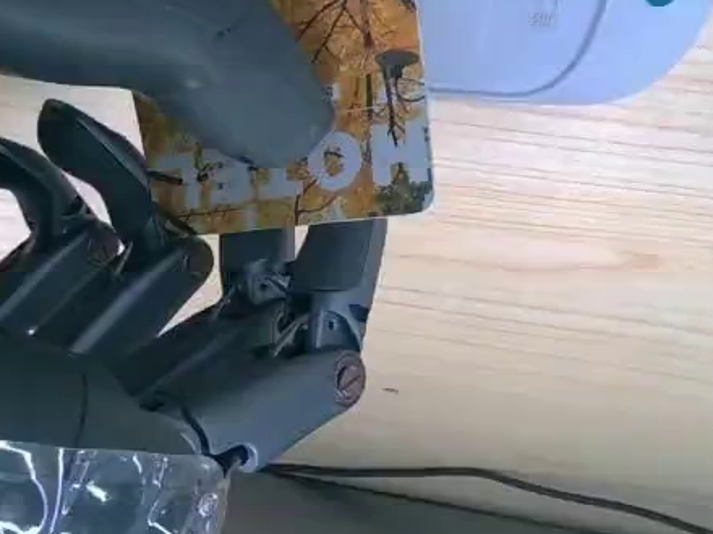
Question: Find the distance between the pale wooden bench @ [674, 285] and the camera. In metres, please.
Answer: 0.250

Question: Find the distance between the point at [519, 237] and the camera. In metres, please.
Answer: 0.239

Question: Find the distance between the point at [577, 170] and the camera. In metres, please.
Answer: 0.212

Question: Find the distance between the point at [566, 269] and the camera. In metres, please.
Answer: 0.249

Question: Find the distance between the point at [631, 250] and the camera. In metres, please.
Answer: 0.237

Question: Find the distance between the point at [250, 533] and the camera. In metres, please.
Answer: 0.386

